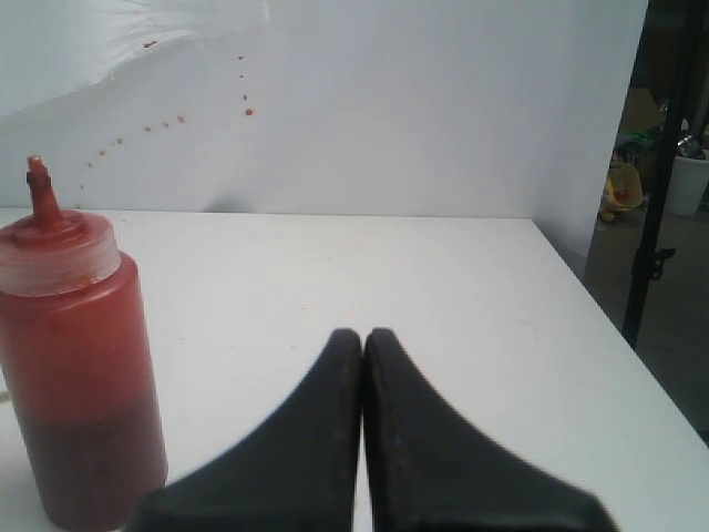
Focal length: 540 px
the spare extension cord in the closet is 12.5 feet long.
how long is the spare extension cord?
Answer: the spare extension cord is 12.5 feet long.
Compute the depth of point <587, 20> in camera coordinates. A rough figure will do.
Answer: about 607 mm
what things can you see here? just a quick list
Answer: red squeeze bottle, white table, dark gripper fingers, background clutter
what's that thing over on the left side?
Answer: it's a red plastic squeeze bottle with a pointed nozzle.
Camera distance of the bottle located at <72, 355>? A rough figure will do.
Answer: about 263 mm
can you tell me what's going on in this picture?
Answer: a dark two-fingered gripper is reaching over a white surface with a red squeeze bottle on it, with reddish spots on the white panel behind and some clutter off to the right.
